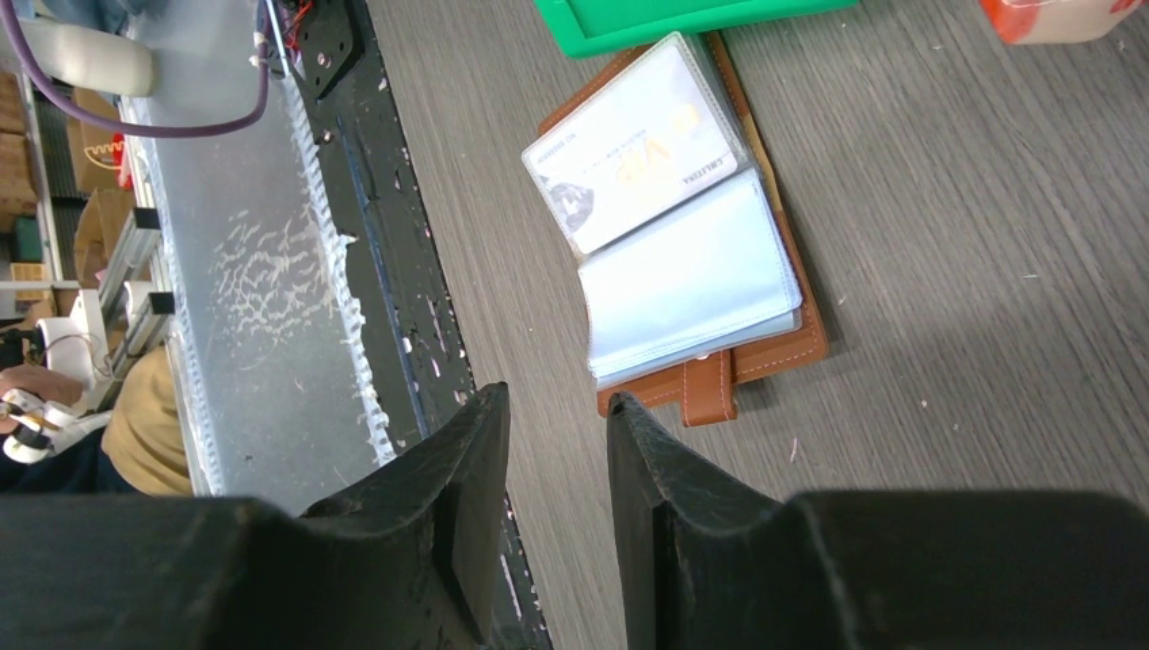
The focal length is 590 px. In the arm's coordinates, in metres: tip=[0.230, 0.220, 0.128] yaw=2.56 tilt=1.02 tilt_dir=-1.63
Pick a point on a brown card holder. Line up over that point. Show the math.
Brown card holder: pixel (695, 385)
Spot straight below the gripper: (719, 370)
Gap right in the picture ≈ -0.009 m
Gap up in the picture ≈ -0.006 m
Picture right, in the arm's axes = (cos(yaw), sin(yaw)) = (cos(2.56), sin(2.56)) = (-0.836, 0.549)
Picture up, in the arm's axes = (-sin(yaw), cos(yaw)) = (-0.549, -0.836)
Move = gap right × picture right + gap up × picture up = -0.009 × (-0.836, 0.549) + (-0.006) × (-0.549, -0.836) = (0.011, 0.000) m
Goal = tip + move = (0.230, 0.220) + (0.011, 0.000) = (0.241, 0.220) m
Distance to move = √(0.011² + 0.000²) = 0.011 m
Lined up to begin with (within 0.02 m)? 0.011 < 0.02, so yes
